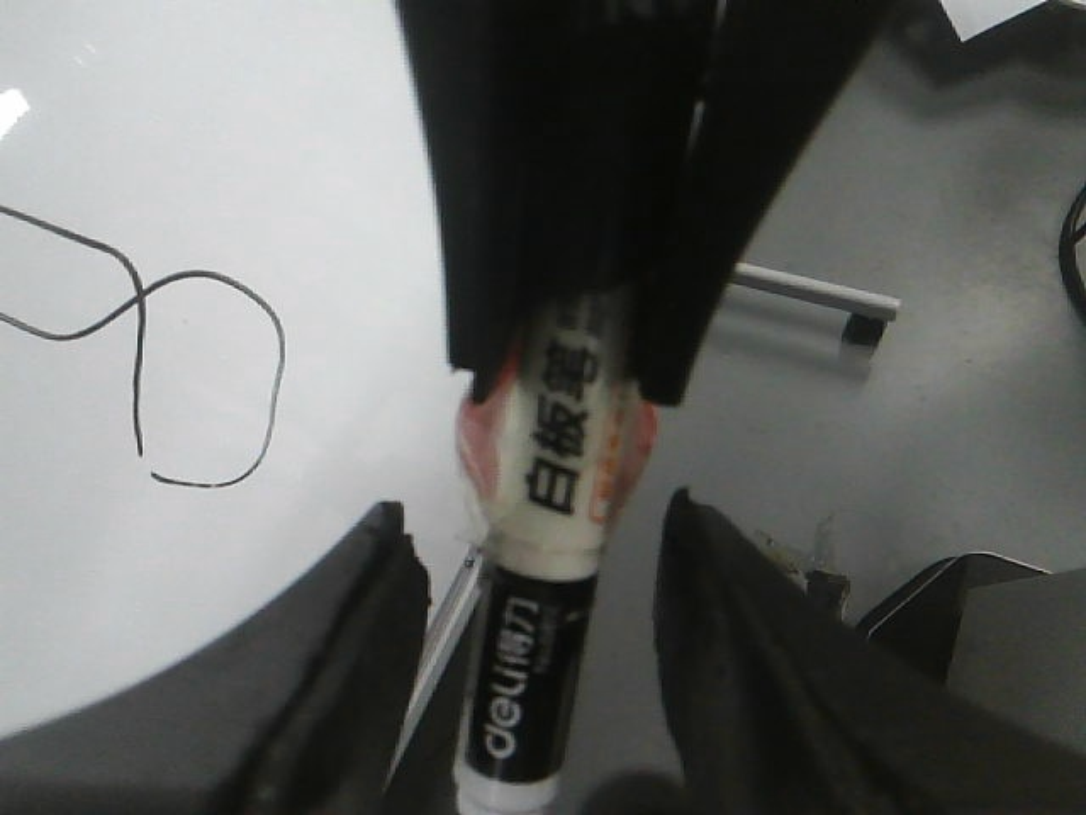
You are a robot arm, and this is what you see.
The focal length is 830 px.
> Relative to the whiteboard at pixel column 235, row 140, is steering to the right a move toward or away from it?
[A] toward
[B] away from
[B] away from
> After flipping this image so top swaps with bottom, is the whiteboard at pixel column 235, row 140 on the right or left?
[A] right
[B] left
[B] left
